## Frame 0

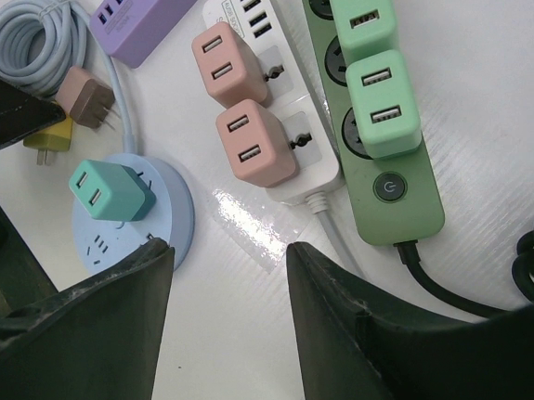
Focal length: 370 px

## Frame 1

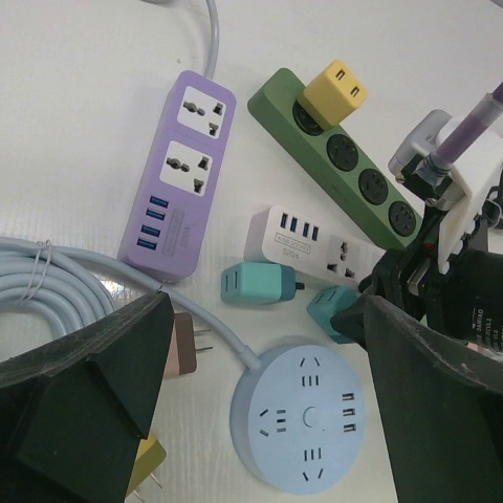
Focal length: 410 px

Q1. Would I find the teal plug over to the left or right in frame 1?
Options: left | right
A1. right

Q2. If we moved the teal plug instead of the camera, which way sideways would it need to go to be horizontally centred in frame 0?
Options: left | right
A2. right

